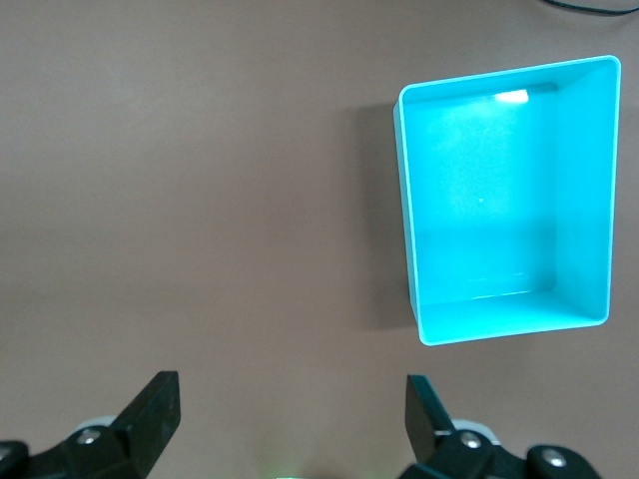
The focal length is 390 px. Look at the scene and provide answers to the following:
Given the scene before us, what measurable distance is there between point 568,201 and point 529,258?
0.098m

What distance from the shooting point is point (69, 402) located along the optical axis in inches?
25.08

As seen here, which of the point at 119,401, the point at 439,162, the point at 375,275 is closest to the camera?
the point at 439,162

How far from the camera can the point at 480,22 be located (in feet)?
1.634

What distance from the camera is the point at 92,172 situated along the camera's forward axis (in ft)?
1.791

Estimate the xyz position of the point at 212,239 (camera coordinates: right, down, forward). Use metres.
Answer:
(-0.161, -0.002, 0.569)

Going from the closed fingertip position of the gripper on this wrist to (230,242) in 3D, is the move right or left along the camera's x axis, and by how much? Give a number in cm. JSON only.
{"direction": "left", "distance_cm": 12.4}

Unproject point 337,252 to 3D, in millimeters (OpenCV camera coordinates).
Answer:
(24, 18, 573)

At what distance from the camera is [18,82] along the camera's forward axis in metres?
0.518

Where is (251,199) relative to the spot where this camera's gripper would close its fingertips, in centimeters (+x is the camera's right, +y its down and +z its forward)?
(-9.0, -12.0, 39.1)

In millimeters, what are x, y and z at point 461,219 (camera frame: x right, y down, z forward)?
(203, -32, 560)

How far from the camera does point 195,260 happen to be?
57.7cm

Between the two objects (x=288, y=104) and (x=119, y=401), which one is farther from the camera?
(x=119, y=401)

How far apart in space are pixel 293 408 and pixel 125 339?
29.2cm

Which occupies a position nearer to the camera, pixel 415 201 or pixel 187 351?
pixel 415 201

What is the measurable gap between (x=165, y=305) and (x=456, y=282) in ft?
1.469

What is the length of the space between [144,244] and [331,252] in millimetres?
279

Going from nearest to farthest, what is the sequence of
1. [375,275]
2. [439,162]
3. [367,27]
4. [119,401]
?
1. [367,27]
2. [439,162]
3. [375,275]
4. [119,401]

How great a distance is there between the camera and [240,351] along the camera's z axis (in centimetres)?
61.3

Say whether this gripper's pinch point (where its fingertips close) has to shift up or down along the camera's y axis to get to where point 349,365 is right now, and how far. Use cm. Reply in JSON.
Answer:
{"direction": "down", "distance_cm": 14.0}

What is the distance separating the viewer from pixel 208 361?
61.7cm

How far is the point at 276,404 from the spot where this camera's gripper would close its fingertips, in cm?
52.1

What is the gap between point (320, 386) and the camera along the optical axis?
627mm

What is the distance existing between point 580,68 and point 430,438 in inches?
19.34

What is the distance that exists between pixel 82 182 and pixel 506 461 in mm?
613

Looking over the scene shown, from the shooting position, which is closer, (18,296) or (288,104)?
(288,104)

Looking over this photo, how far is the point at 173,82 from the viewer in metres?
0.517
